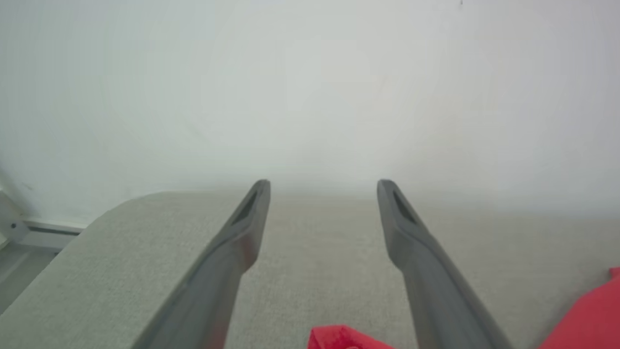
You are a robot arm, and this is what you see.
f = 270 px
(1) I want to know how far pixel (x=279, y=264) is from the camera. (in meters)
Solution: About 0.275 m.
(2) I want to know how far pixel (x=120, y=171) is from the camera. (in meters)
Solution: About 0.551 m.
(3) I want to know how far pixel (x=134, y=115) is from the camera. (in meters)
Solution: About 0.471 m.
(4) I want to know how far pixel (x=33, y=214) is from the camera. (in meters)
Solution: About 0.668 m.
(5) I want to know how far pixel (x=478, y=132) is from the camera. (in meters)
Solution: About 0.411 m.
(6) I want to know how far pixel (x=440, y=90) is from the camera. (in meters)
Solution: About 0.381 m.
